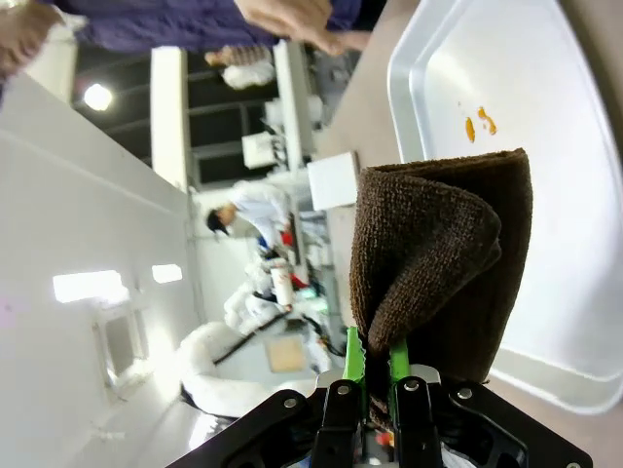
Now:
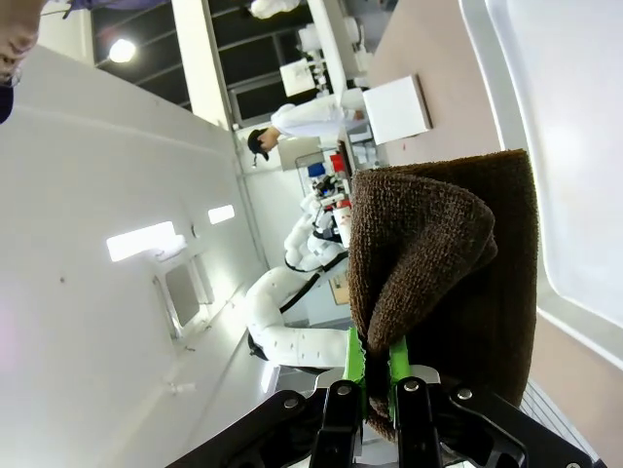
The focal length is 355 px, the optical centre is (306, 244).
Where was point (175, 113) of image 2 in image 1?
[138, 167]
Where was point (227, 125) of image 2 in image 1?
[184, 187]
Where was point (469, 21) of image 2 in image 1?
[393, 105]
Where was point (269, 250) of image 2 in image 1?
[209, 313]
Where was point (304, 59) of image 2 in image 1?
[266, 132]
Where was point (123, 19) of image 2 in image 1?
[104, 64]
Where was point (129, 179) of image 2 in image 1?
[84, 223]
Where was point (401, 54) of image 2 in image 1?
[346, 133]
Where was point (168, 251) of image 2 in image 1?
[112, 301]
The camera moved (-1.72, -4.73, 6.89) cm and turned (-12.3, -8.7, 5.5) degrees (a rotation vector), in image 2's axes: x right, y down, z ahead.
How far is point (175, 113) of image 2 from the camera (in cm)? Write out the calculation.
In image 1: (138, 167)
Lens distortion: too large to triangulate
Depth by eye ≈ 377.1 cm
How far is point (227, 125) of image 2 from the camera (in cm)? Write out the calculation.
In image 1: (184, 187)
Lens distortion: too large to triangulate
Depth by eye ≈ 536.7 cm
